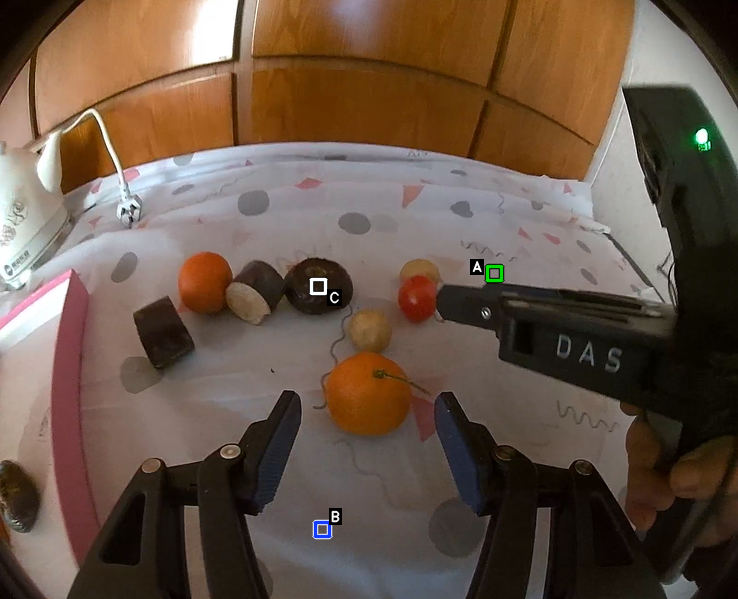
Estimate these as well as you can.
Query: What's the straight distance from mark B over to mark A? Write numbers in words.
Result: two hundred forty-two millimetres
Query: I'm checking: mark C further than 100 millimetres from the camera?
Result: yes
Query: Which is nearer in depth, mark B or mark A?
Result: mark B
